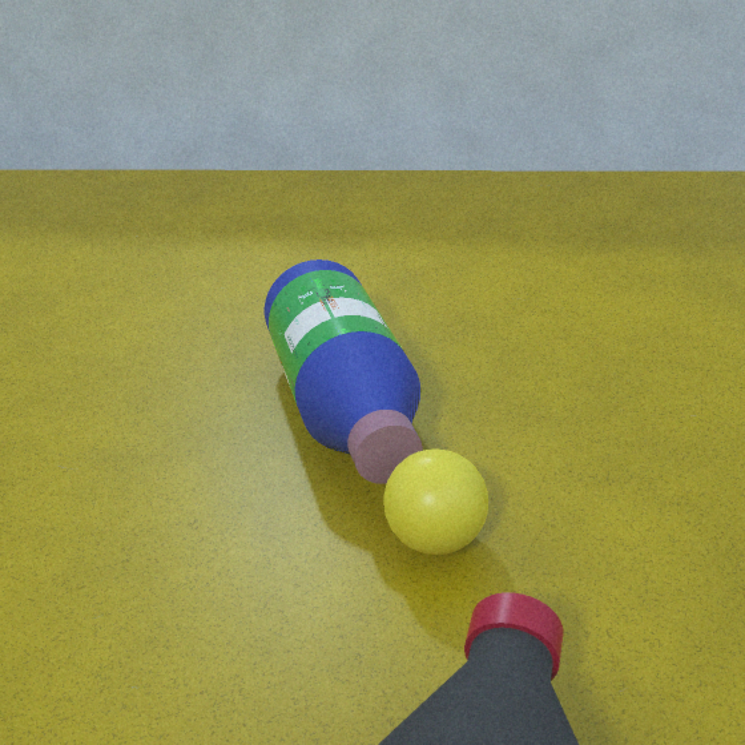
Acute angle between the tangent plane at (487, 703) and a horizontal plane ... 25 deg
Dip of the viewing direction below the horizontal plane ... 31 deg
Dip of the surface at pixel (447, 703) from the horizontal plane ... 34 deg
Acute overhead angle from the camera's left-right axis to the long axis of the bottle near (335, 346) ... 75 deg
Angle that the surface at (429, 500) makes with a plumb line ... 40 deg
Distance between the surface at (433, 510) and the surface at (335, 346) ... 10 centimeters
